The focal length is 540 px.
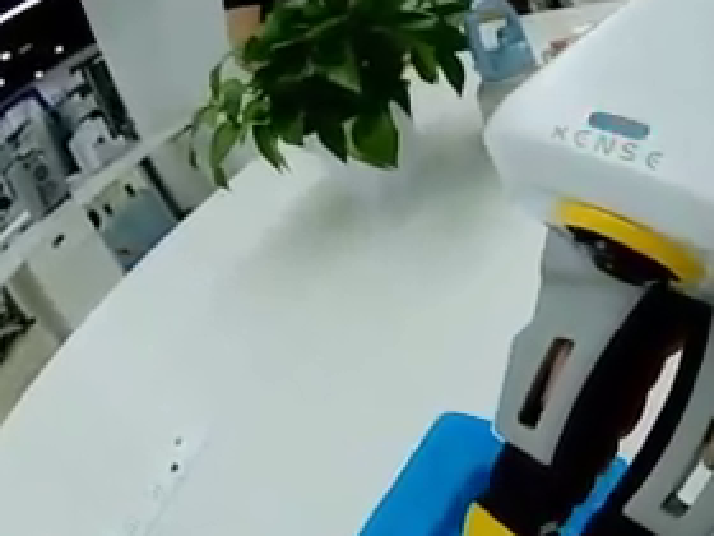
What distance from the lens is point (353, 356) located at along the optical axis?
48.5cm

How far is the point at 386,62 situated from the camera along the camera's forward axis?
1.961 feet

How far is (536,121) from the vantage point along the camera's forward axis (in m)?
0.074

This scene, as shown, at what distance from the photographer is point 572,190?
72 millimetres

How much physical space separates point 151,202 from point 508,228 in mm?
3444

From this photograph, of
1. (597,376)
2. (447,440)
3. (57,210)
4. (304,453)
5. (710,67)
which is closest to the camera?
(710,67)

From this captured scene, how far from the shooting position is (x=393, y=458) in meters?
0.371

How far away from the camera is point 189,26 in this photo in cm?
257.5

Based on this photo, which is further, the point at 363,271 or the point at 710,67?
the point at 363,271

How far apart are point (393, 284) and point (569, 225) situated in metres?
0.470

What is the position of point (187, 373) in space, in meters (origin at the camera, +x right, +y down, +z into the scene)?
(-0.204, 0.118, 0.601)

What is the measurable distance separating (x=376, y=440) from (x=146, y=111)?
319.2cm

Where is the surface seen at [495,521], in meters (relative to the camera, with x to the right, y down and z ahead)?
(0.036, 0.073, 0.137)

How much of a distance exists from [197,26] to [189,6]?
0.408ft

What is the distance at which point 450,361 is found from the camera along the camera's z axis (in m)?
0.423

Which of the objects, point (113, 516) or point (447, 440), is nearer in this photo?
point (447, 440)

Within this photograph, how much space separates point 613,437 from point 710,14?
0.116 meters

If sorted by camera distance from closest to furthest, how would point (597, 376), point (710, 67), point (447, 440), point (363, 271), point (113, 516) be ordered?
point (710, 67) → point (597, 376) → point (447, 440) → point (113, 516) → point (363, 271)

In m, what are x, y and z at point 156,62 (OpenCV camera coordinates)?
(-1.223, -1.150, 2.800)

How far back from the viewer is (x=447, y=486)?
299 millimetres

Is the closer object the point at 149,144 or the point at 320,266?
the point at 320,266

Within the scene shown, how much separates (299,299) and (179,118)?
2.721 m

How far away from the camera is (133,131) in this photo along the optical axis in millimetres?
3389
